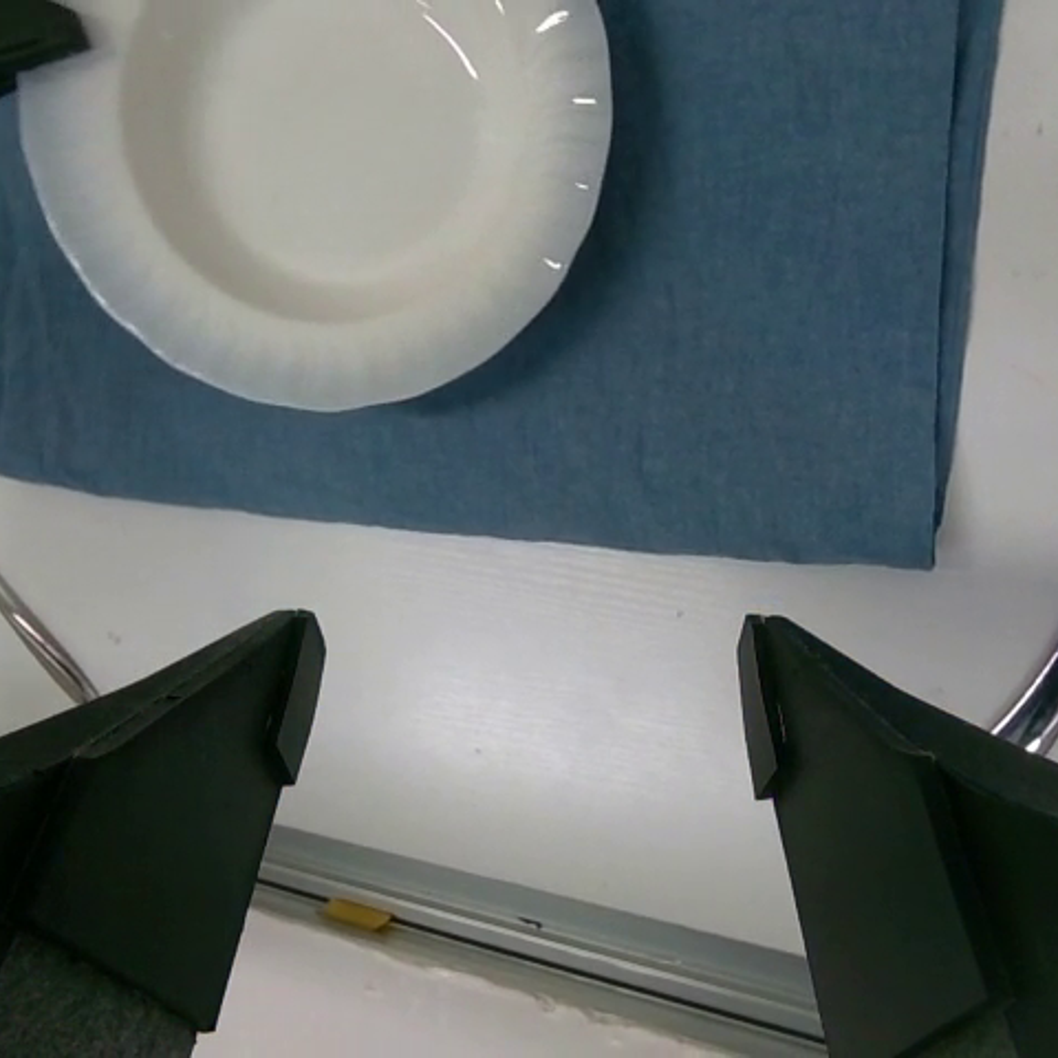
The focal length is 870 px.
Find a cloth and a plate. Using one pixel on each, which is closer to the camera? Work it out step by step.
Cloth: pixel (732, 386), depth: about 32.5 cm
Plate: pixel (327, 199), depth: about 37.4 cm
Comparison: 32.5 < 37.4
Answer: cloth
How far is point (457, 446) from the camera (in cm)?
36.4
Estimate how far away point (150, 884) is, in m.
0.10
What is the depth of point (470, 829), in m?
0.40
